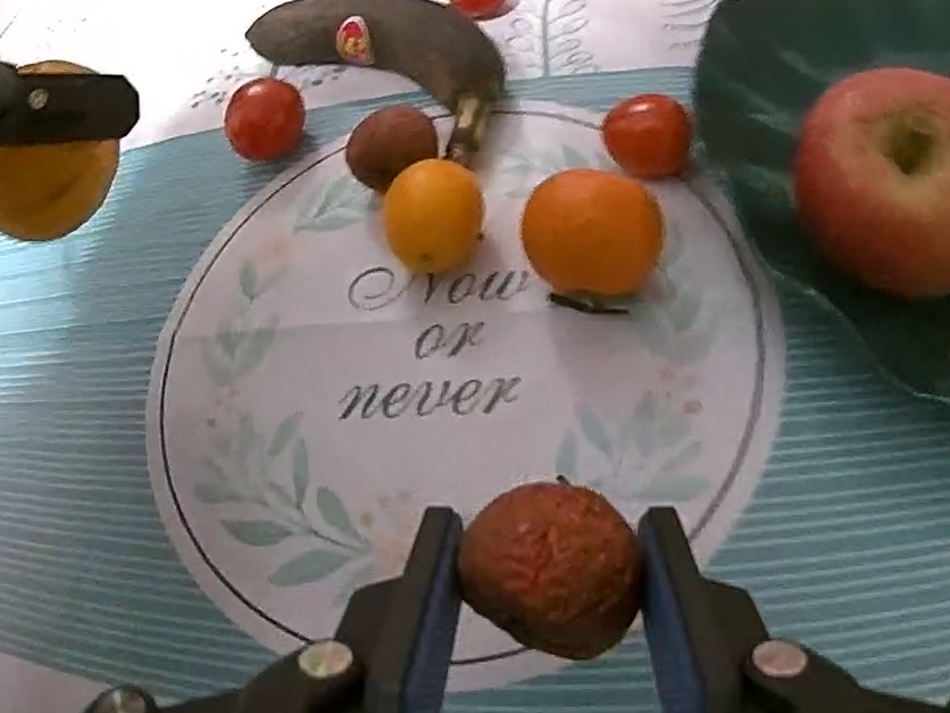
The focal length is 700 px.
### On a crowded shelf, which would be harder to squeeze into a gap, the brown-red lychee or the red apple?
the red apple

### With 12 o'clock as straight ahead, which is closer to the direction of the red apple for a viewer at the camera looking where it looks: 9 o'clock or 3 o'clock?
3 o'clock

### If the blackened banana and the brown-red lychee swapped places, which way would the brown-red lychee have to move across the image, right or left?
left

### A helper must lay a rope straight from the camera to one object. Which requires the shortest rope, the brown-red lychee or the blackened banana?
the brown-red lychee

### Which would a tape measure from the camera show a bigger reading for, the red apple or the brown-red lychee?
the red apple

### If a gripper carried one of them right in front of its camera, which would leave more of the scene visible, the brown-red lychee or the red apple?
the brown-red lychee

